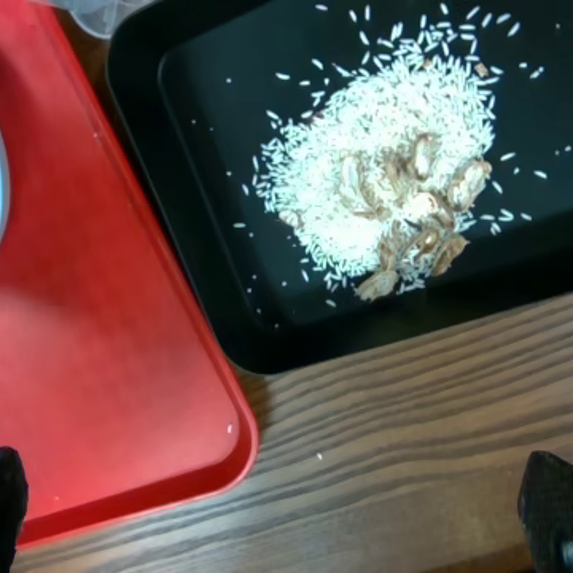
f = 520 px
Is the target, the red tray @ (66, 368), left or right of where the fingers are?
left
How far must you still advance to be level with the red tray @ (66, 368) in centimeters?
about 21.3 cm
